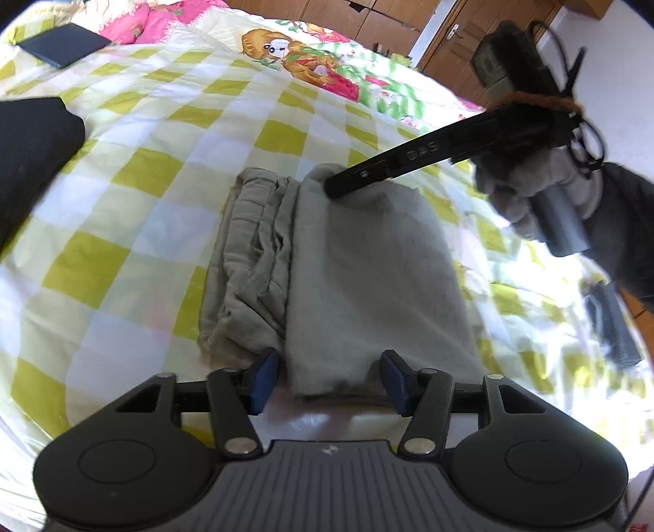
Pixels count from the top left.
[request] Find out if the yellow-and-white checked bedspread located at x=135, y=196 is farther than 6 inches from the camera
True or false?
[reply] true
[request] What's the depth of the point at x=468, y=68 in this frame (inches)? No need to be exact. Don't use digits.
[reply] eighty-three inches
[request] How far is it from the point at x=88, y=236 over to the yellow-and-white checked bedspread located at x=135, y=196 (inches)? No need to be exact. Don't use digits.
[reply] two inches
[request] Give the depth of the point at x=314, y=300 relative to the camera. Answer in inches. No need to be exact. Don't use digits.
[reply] seven inches
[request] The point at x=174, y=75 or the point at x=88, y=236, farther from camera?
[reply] the point at x=174, y=75
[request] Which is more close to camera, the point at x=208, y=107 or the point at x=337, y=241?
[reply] the point at x=337, y=241
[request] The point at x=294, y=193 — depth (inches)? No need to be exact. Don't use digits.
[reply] nine inches
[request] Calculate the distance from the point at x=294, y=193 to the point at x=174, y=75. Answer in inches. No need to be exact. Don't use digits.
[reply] fourteen inches
